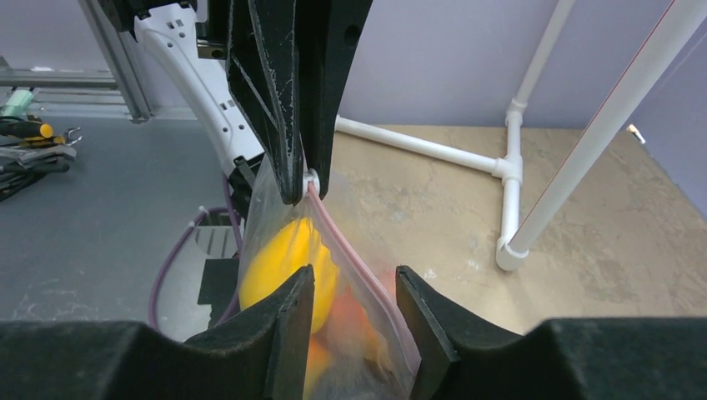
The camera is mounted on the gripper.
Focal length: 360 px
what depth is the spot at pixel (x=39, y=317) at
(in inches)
16.6 inches
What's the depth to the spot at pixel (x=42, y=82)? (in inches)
27.5 inches
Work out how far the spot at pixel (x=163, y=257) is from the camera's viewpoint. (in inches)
19.2 inches
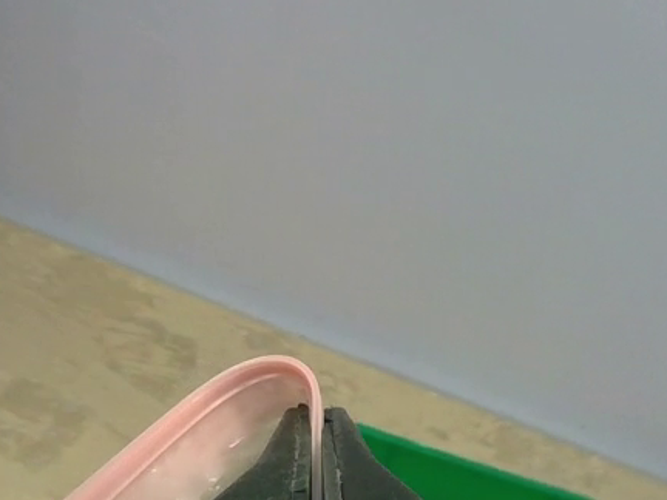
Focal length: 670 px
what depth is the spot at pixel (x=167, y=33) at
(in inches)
26.1 inches
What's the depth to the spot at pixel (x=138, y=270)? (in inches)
29.2 inches
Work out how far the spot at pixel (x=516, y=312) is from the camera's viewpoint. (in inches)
28.8 inches
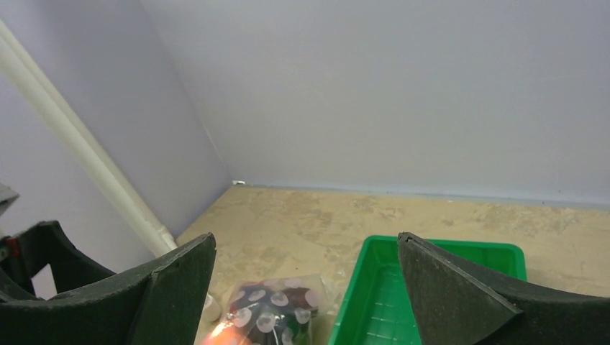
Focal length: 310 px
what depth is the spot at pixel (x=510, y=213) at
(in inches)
23.6 inches
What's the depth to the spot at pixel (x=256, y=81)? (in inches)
30.7 inches
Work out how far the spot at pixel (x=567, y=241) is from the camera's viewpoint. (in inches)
20.2 inches
